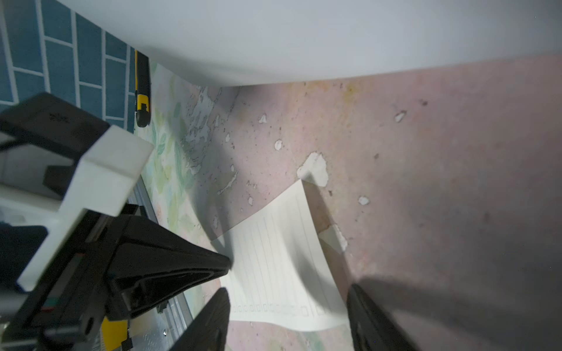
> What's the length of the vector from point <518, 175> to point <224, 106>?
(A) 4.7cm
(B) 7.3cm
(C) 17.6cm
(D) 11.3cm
(C) 17.6cm
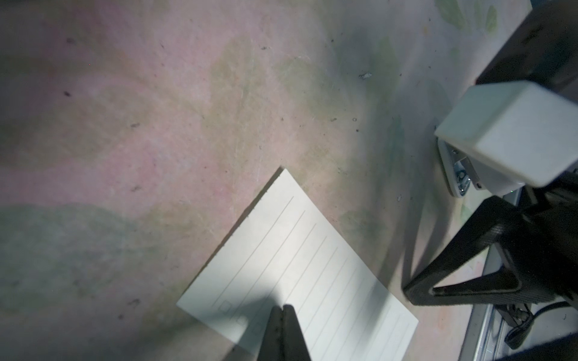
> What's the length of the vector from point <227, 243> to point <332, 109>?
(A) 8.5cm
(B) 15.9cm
(A) 8.5cm
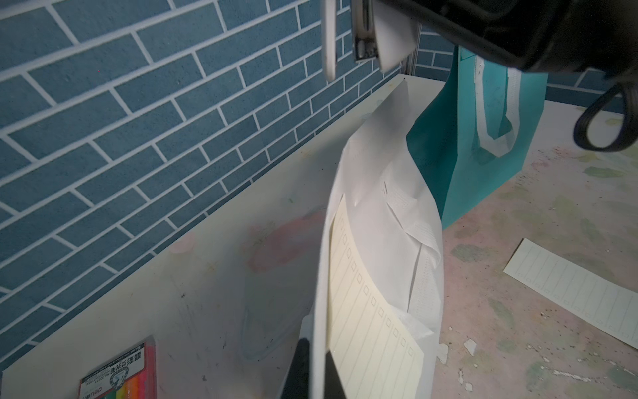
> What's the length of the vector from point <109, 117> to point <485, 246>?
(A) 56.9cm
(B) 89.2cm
(A) 56.9cm
